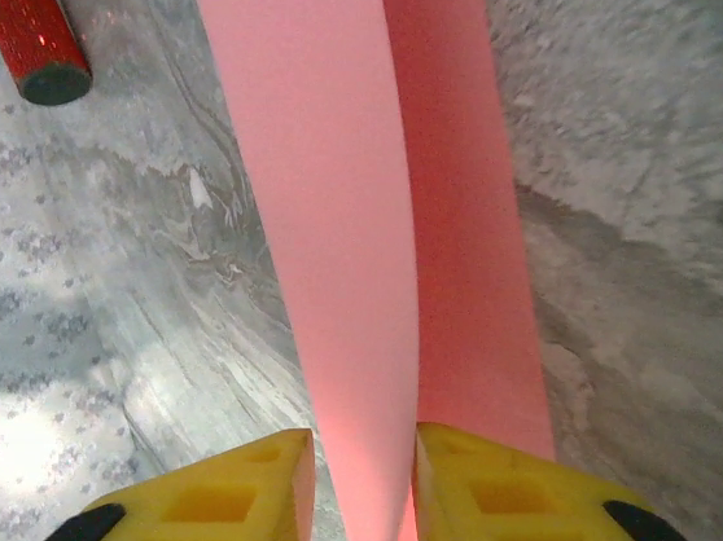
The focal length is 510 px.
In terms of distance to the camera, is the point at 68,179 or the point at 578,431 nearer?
the point at 578,431

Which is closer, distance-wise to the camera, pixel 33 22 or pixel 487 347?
pixel 487 347

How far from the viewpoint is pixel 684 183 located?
6.8 centimetres

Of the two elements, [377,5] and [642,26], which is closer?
[642,26]

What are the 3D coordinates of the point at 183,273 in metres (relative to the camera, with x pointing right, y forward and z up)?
(-0.095, 0.269, -0.002)

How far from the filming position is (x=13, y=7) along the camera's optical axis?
270 millimetres

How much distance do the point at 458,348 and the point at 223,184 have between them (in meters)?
0.118

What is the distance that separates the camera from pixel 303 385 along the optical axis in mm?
190

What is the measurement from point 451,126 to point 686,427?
0.208 feet

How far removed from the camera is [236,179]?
18.0 centimetres

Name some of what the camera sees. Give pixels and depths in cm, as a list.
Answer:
- red cylinder (20, 25): 26.9 cm

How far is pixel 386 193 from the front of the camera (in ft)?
0.374

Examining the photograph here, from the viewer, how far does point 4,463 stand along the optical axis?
65.0 centimetres

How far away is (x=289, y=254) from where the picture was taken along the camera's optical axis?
0.163 m

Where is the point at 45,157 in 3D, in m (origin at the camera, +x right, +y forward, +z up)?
(-0.356, 0.560, 0.128)

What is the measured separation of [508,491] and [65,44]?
319 mm

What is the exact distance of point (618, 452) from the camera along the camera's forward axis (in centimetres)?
9.0

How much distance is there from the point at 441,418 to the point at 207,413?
0.792 feet
